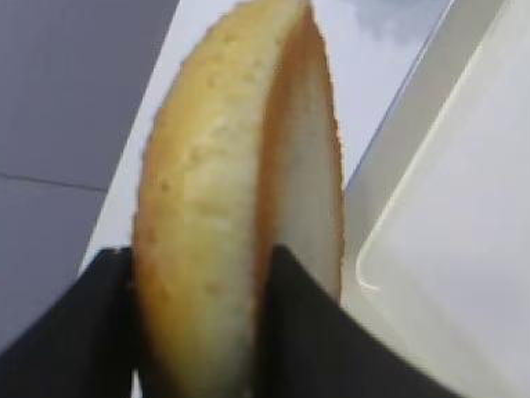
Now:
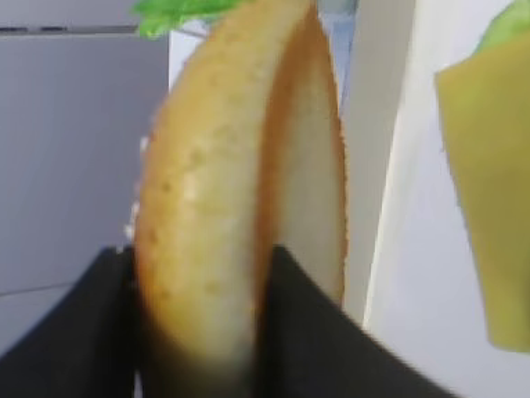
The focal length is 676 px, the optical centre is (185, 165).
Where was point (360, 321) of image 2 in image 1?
[372, 227]
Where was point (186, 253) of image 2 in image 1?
moved
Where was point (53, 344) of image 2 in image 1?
on the gripper
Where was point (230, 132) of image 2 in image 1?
moved
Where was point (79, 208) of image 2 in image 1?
[18, 96]
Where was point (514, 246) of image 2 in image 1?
out of view
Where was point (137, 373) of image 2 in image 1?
on the gripper
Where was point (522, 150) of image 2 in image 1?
out of view
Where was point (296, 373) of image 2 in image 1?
on the gripper
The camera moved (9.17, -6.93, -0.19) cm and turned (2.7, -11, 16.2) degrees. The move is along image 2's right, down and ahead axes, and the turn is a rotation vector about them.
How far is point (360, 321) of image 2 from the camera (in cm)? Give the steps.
Match in image 1: (372, 227)
Lens distortion: small
With the camera's turn undone = (372, 227) rotated by (-2.7, 11, -16.2) degrees = (537, 187)
Disparity in x = 537 - 360 = 177 px
Pixels from centre = 537 - 185 = 352 px
Depth = (focal length * move right - pixels from centre * move ahead) / disparity = (676 * 9.17 - 352 * (-0.19)) / 177 = (6198.92 - (-66.88)) / 177 = 6265.8 / 177 = 35.4 cm
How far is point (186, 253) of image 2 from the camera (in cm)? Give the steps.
Match in image 1: it moved, so can't triangulate
Depth ≈ 9.5 cm
